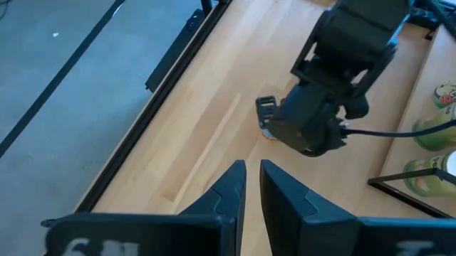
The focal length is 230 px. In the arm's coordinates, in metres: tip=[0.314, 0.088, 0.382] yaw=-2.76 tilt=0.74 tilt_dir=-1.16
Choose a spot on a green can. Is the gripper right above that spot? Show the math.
Green can: pixel (426, 185)
Spot straight below the gripper: (241, 213)
Gap right in the image ≈ 0.305 m
Gap up in the image ≈ 0.035 m
Image right, in the arm's axes = (cos(yaw), sin(yaw)) = (cos(-2.76), sin(-2.76)) = (-0.928, -0.372)
Image up, in the arm's axes = (-sin(yaw), cos(yaw)) = (0.372, -0.928)
Move = gap right * image right + gap up * image up = 0.305 * (-0.928, -0.372) + 0.035 * (0.372, -0.928) = (-0.270, -0.146) m
Target = tip + move = (0.314, 0.088) + (-0.270, -0.146) = (0.044, -0.058) m
Distance to move = sqrt((-0.270)^2 + (-0.146)^2) = 0.307 m
Lined up (within 0.02 m)? 0.307 >= 0.02, so no
